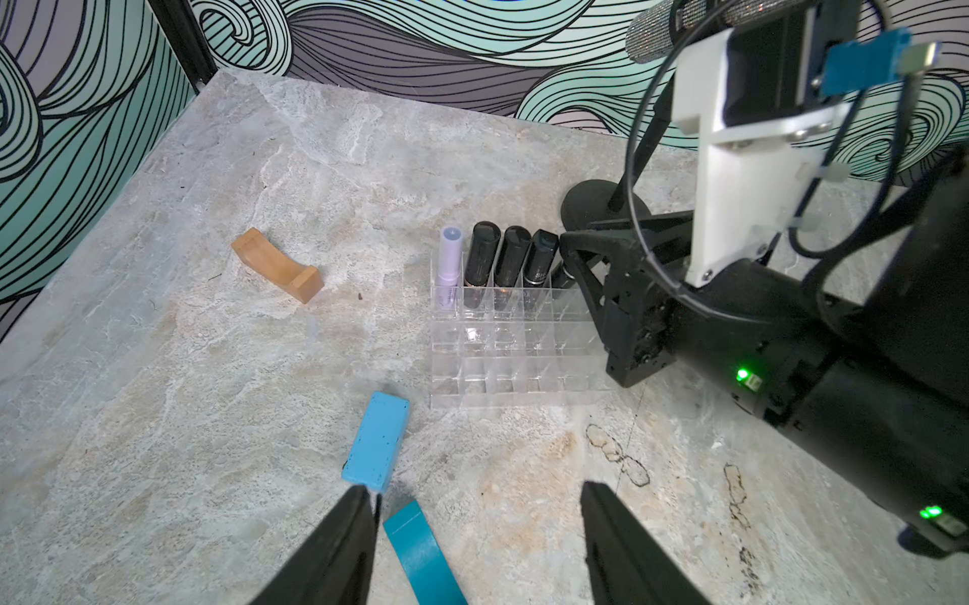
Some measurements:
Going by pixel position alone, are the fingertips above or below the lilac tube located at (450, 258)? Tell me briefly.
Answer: The fingertips appear below the lilac tube located at (450, 258) in the frame.
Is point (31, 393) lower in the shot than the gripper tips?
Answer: No.
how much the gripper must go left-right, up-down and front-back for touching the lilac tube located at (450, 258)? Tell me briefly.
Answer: 2.0 cm left, 0.7 cm up and 17.3 cm forward, gripper frame.
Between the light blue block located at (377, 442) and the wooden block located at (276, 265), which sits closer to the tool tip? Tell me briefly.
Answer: Go with the light blue block.
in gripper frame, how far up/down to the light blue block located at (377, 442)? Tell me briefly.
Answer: Shift 9.2 cm down.
